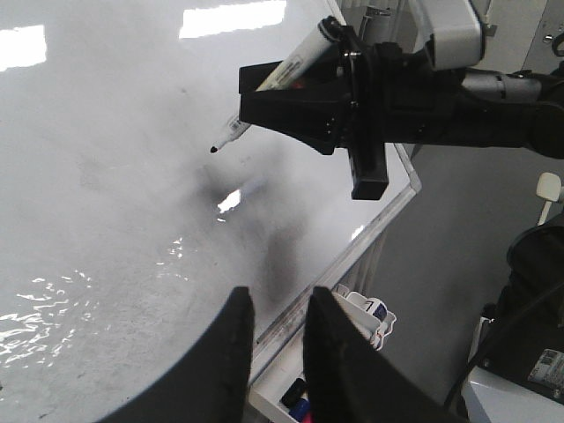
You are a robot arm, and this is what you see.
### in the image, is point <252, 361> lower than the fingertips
yes

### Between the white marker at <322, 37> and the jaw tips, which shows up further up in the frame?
the white marker at <322, 37>

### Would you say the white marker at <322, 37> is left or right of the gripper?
right

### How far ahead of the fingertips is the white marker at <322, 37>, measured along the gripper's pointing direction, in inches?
7.2

